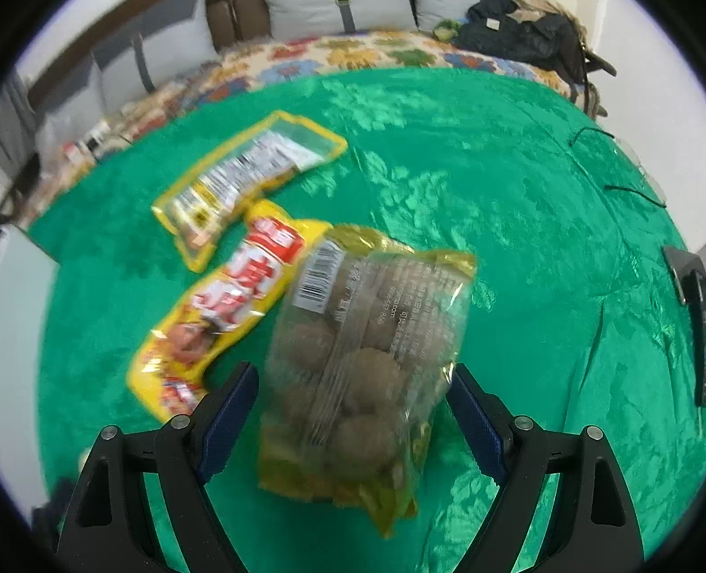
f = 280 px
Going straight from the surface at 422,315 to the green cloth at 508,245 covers 4.7 inches.
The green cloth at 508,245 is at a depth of 6.7 inches.
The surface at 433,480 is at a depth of 4.4 inches.
